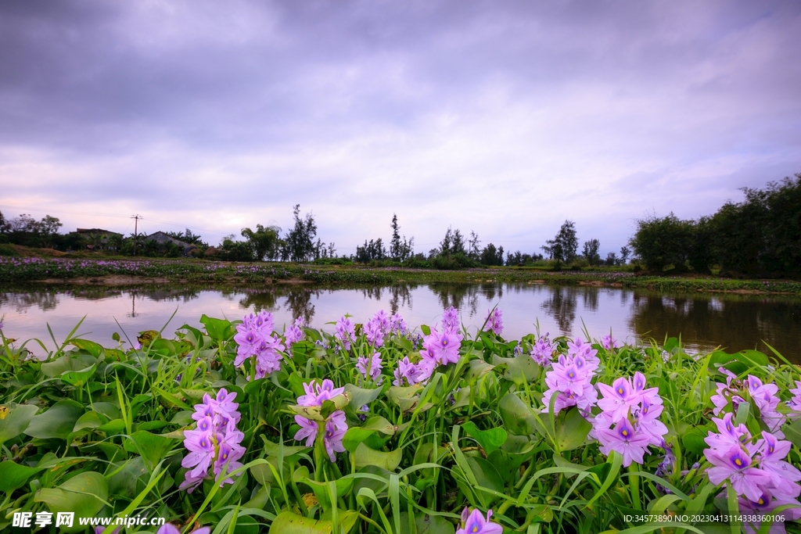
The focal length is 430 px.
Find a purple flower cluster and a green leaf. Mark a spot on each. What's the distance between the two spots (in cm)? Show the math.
Purple flower cluster: at (213, 440), depth ≈ 61.4 cm
Green leaf: at (55, 421), depth ≈ 65.6 cm
Difference in the image plane ≈ 26.0 cm
Depth difference = 65.6 - 61.4 = 4.2 cm
Distance = √(difference in the image plane² + depth difference²) = √(26.0² + 4.2²) = 26.3 cm
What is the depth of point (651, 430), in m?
0.608
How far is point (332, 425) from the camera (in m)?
0.631
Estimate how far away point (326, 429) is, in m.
0.631
